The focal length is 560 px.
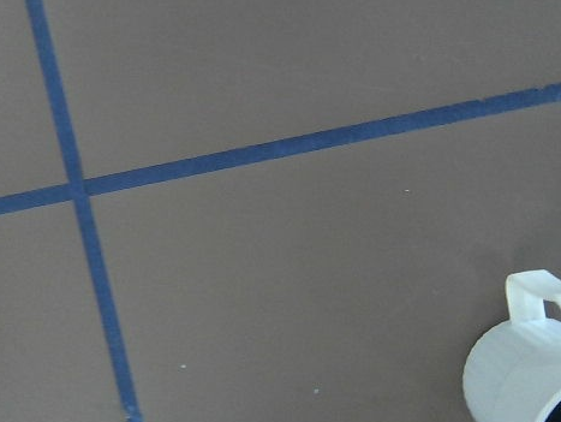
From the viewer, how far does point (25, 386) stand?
1.094ft

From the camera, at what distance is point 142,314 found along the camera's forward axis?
0.328 metres

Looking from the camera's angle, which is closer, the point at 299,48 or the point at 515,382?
the point at 515,382

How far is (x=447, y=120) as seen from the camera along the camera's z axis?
0.315 m

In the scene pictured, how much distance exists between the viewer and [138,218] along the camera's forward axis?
0.324 m

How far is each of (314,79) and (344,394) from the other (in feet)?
0.599

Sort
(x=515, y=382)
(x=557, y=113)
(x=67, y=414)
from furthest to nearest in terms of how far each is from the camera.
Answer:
(x=67, y=414), (x=557, y=113), (x=515, y=382)

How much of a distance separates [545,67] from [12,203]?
31.4 cm

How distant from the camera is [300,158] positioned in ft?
1.046

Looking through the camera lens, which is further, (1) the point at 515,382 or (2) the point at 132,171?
(2) the point at 132,171

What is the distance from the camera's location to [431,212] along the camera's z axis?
1.044 feet

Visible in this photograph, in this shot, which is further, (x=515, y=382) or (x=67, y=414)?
(x=67, y=414)

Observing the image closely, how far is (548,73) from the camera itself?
0.312 m

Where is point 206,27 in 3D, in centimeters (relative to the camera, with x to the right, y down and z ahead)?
(-4.2, -10.4, 31.6)

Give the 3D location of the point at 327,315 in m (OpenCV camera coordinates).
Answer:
(0.027, 0.061, 0.324)

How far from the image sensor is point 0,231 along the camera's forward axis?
328mm

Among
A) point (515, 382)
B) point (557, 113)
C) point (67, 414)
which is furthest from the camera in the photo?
point (67, 414)

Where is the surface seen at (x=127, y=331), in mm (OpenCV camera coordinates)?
(-90, 71, 329)

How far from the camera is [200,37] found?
1.039 feet

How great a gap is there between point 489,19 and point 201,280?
0.219 meters

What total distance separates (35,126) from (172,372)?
16.4 centimetres

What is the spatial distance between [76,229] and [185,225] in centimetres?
6.5

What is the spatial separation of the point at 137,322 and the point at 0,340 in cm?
8.4
